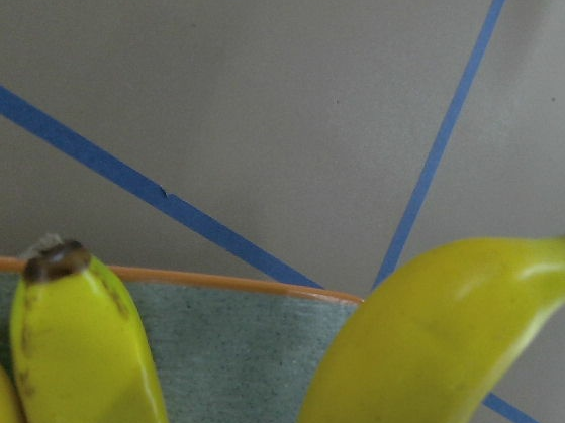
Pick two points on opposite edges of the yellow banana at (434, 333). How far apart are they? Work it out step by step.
True span ≈ 4.7 cm
Opposite edges: (382, 284), (491, 387)
Span in the image = √((491 - 382)² + (387 - 284)²) = 150 px
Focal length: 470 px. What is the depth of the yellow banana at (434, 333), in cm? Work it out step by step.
Distance = focal length · true span / span in the image = 470 · 4.7 / 150 = 14.7 cm
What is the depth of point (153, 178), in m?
0.218
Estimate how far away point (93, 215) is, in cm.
20.3
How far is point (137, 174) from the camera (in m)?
0.214
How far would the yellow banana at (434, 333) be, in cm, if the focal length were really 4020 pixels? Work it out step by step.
Distance = focal length · true span / span in the image = 4020 · 4.7 / 150 = 126.0 cm
